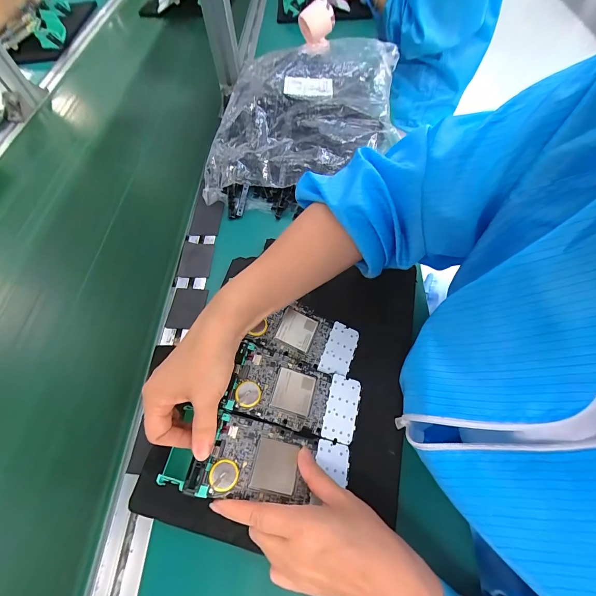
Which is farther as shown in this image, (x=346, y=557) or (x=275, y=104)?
(x=275, y=104)

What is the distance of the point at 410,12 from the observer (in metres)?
0.719

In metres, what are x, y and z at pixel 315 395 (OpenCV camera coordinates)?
(0.018, 0.102, 0.329)

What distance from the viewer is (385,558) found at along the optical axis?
224 millimetres

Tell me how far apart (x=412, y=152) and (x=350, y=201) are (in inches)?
2.78

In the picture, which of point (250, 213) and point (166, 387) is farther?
point (250, 213)

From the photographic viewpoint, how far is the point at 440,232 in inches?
10.29

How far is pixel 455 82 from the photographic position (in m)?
0.843

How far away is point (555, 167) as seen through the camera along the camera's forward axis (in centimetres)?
18.9

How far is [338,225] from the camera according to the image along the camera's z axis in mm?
280

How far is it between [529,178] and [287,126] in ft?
1.277

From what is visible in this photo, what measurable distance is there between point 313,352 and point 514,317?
0.634 feet

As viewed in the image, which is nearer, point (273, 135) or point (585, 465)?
point (585, 465)

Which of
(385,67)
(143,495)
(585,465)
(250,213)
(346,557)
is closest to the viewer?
(585,465)

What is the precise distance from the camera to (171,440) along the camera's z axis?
0.273 metres

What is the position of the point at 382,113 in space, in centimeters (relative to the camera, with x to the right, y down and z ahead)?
(13.1, -28.6, 48.8)

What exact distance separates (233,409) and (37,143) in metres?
0.796

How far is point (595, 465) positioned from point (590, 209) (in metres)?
0.150

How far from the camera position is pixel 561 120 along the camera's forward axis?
18.3 cm

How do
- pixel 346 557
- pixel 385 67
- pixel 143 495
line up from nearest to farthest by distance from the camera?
1. pixel 346 557
2. pixel 143 495
3. pixel 385 67

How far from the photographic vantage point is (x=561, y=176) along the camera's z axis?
189 millimetres

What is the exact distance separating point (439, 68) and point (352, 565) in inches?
41.42

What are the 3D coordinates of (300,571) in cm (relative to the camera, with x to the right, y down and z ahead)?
(0.2, 20.3, 23.4)
